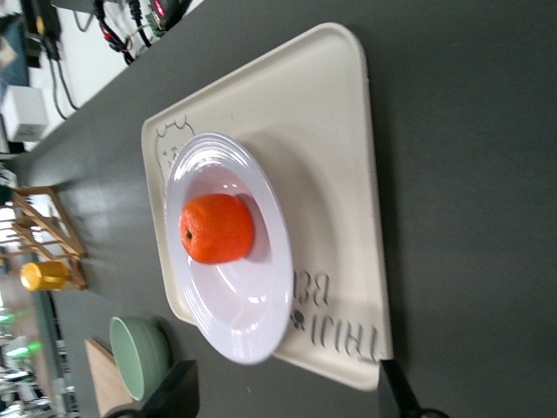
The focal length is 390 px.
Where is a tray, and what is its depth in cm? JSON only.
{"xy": [295, 106], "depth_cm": 30.9}
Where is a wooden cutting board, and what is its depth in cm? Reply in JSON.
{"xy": [112, 392], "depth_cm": 88.6}
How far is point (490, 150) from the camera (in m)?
0.208
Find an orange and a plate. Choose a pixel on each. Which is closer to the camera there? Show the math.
Orange: pixel (216, 225), depth ≈ 34.5 cm
Plate: pixel (238, 300), depth ≈ 40.8 cm
Comparison: 34.5 < 40.8
Closer to the camera: orange
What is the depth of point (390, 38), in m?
0.240
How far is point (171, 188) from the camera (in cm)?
43.4
